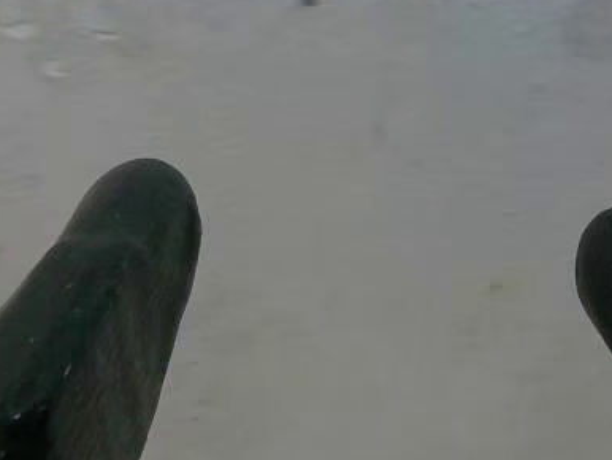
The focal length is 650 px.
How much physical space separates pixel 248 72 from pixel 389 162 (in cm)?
9.4

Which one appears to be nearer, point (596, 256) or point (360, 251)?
point (596, 256)

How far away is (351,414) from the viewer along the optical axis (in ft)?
1.534

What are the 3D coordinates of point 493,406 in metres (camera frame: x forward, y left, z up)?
(0.465, -0.136, -0.128)

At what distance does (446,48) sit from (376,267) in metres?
0.142

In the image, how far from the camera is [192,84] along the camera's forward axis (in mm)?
342

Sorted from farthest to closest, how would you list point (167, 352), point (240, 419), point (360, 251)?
point (240, 419), point (360, 251), point (167, 352)

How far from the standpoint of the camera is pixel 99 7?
0.322 metres

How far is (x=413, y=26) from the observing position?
324 mm

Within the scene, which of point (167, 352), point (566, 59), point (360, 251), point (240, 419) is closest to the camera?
point (167, 352)

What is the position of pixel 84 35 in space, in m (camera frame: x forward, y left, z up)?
(0.329, 0.113, 0.099)

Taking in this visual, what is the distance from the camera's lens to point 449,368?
0.446 metres

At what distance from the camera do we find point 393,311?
16.54 inches

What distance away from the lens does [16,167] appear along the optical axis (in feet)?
1.205

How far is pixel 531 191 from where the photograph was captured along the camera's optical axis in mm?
373

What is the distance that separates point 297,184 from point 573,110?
0.162 meters

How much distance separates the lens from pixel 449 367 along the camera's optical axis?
0.445 m

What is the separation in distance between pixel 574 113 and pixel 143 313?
0.327m

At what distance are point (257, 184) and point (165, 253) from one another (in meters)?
0.287

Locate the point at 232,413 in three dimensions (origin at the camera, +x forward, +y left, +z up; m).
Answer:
(0.463, 0.051, -0.127)

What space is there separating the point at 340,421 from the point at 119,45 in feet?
0.970

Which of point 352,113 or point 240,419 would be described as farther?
point 240,419
